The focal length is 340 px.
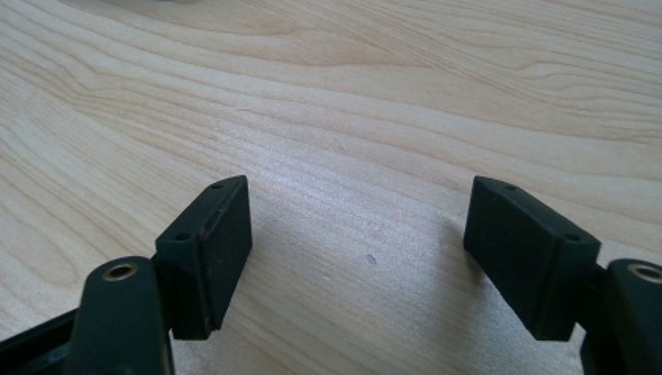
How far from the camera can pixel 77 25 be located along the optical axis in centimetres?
14.8

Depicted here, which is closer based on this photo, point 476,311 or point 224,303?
point 224,303

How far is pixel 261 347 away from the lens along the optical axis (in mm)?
90

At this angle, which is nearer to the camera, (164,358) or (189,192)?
(164,358)

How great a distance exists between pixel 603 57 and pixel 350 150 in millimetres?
118

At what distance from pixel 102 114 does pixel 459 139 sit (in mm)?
132

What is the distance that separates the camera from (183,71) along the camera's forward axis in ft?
0.447

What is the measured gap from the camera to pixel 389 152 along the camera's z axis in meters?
0.119

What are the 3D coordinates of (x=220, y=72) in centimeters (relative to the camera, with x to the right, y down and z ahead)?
(-4.4, -4.6, 13.6)

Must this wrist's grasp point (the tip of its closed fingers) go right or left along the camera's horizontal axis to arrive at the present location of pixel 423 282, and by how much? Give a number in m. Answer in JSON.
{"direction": "right", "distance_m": 0.018}

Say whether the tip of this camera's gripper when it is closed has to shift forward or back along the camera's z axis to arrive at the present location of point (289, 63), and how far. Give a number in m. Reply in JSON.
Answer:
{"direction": "forward", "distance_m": 0.026}

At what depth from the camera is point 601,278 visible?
0.062 metres

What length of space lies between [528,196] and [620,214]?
0.057 meters

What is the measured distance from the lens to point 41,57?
0.139 metres

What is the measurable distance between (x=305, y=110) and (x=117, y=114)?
0.070 meters

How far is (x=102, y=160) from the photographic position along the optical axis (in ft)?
0.382

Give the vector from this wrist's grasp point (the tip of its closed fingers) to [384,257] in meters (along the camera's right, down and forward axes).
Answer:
(0.007, 0.014, -0.010)

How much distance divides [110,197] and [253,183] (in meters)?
0.047

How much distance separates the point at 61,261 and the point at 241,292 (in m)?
0.055

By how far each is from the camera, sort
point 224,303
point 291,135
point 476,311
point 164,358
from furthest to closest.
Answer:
point 291,135
point 476,311
point 224,303
point 164,358

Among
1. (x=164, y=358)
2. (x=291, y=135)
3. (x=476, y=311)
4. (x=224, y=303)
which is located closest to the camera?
(x=164, y=358)

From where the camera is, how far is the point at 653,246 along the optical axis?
10.4 centimetres

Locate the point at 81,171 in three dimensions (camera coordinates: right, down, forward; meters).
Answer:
(-0.084, -0.005, 0.114)

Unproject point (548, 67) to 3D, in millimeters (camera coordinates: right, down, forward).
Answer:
(90, -49, 139)

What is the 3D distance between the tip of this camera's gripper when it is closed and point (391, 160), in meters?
0.021

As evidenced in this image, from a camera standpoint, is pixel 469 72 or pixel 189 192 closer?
pixel 189 192

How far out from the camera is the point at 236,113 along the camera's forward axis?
0.415 feet
